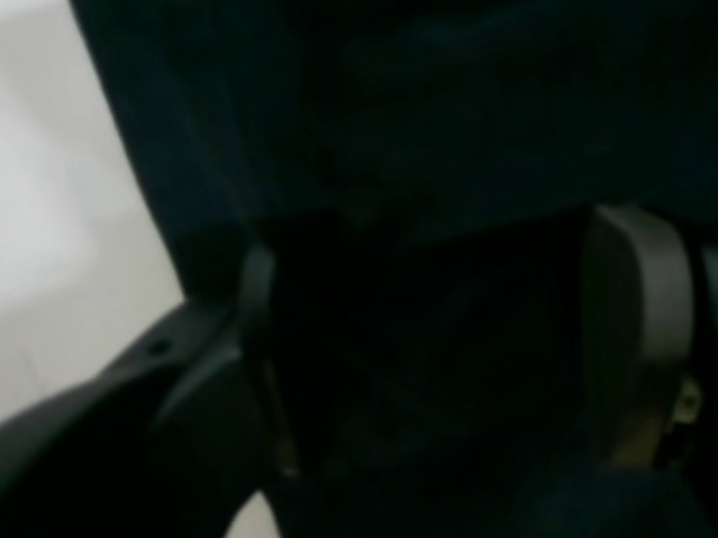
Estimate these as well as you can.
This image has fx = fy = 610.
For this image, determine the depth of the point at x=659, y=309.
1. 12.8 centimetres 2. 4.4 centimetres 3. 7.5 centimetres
3. 7.5 centimetres
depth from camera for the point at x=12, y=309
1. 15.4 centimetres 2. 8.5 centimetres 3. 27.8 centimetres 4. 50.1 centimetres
1. 15.4 centimetres
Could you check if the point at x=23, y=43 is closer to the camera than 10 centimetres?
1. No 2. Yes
1. No
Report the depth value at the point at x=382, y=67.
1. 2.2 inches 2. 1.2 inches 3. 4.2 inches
3. 4.2 inches
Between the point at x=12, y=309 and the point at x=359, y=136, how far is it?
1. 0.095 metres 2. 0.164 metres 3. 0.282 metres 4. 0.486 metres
1. 0.095 metres
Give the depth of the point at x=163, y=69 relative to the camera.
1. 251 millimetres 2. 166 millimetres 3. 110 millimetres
3. 110 millimetres
